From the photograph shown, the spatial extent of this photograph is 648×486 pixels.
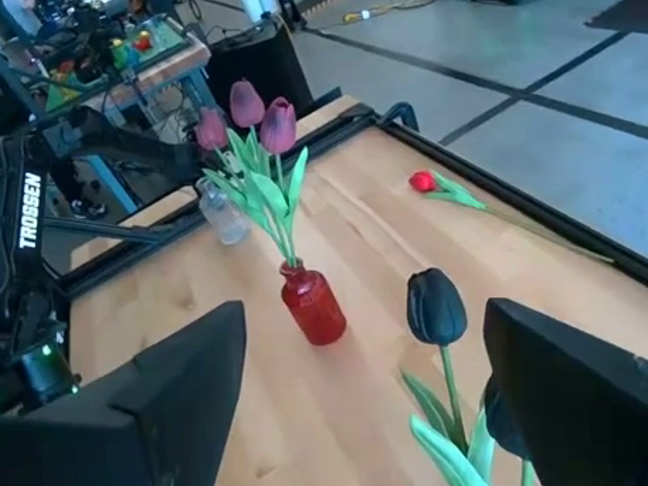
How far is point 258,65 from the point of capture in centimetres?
279.4

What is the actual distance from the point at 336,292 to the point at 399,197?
21.1cm

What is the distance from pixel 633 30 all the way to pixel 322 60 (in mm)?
2131

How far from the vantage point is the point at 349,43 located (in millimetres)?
3757

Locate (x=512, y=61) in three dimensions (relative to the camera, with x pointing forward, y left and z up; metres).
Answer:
(2.631, -1.083, 1.043)

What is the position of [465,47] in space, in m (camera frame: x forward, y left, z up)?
(2.961, -0.916, 1.266)

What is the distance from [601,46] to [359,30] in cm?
203.5

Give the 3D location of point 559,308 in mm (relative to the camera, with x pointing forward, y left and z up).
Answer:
(526, -269, -75)

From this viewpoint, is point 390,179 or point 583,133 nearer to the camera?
point 390,179

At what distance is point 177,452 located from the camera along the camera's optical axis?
0.067 meters

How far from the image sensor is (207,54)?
2028 millimetres

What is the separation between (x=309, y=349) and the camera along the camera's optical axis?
60.9 centimetres

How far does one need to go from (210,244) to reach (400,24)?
338.4 cm

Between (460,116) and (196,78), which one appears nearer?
(196,78)

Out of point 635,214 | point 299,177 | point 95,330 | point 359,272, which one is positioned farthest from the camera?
point 635,214

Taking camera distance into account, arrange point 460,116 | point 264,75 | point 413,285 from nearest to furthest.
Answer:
point 413,285 → point 460,116 → point 264,75

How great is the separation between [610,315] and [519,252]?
13.3 centimetres

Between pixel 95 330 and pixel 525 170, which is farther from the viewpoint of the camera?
pixel 525 170

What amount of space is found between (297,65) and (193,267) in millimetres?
2333

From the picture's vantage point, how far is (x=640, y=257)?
0.521m

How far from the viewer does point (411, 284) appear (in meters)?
0.277

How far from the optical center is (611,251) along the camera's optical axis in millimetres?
541

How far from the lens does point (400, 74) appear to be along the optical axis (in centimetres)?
301.1
